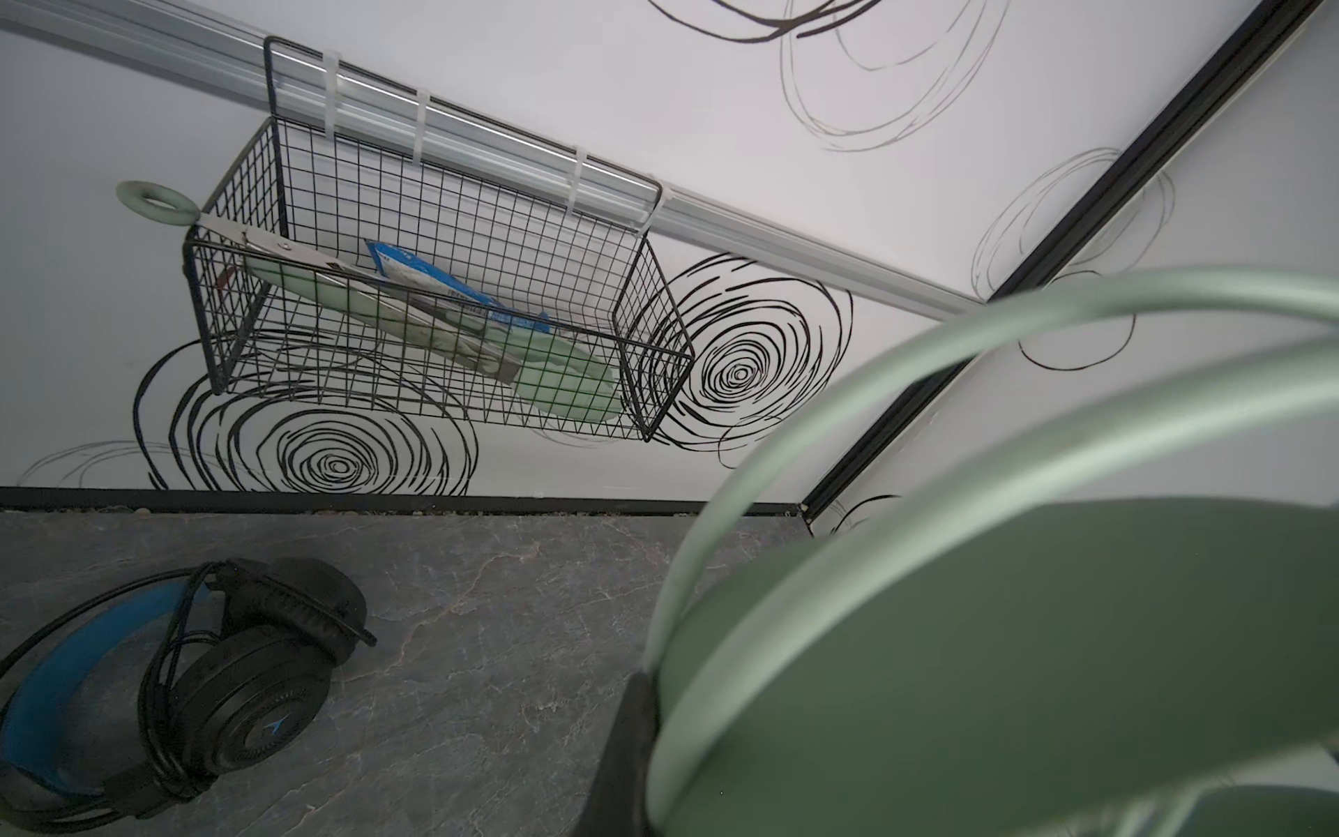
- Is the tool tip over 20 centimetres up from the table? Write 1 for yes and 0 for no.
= 1
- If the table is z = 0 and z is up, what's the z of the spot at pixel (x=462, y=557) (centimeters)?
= 0.0
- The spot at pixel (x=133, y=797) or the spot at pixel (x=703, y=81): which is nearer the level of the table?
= spot at pixel (x=133, y=797)
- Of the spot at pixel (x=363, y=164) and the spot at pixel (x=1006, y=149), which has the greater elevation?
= spot at pixel (x=1006, y=149)
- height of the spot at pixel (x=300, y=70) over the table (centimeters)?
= 42.0
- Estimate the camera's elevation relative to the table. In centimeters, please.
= 54.1
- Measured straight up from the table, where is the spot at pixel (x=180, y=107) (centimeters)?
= 36.0
